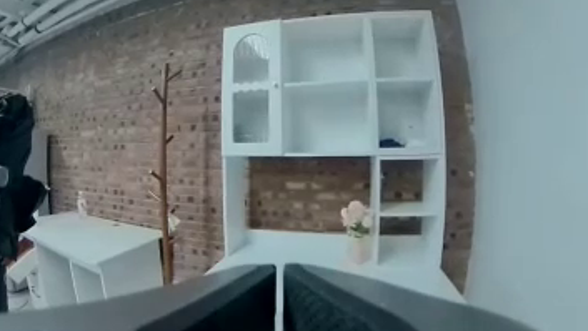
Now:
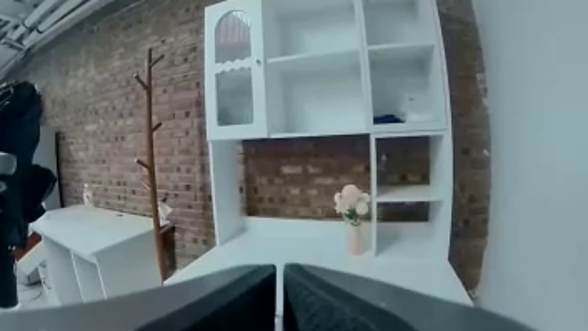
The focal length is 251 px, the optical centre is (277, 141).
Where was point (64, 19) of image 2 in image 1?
[65, 20]
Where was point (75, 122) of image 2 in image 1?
[70, 127]
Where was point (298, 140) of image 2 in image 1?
[304, 159]
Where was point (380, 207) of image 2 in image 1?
[381, 221]
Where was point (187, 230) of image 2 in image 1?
[187, 241]
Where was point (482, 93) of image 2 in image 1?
[469, 121]
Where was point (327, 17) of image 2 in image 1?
[336, 46]
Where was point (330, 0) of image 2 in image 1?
[341, 33]
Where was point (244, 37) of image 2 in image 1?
[261, 61]
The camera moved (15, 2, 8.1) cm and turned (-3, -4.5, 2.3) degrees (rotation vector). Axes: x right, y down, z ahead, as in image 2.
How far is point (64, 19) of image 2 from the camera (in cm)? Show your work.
Match in image 1: (65, 20)
Lens distortion: too large to triangulate
Depth by eye ≈ 183.2 cm
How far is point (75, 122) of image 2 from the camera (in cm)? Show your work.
Match in image 1: (70, 127)
Lens distortion: too large to triangulate
Depth by eye ≈ 200.1 cm
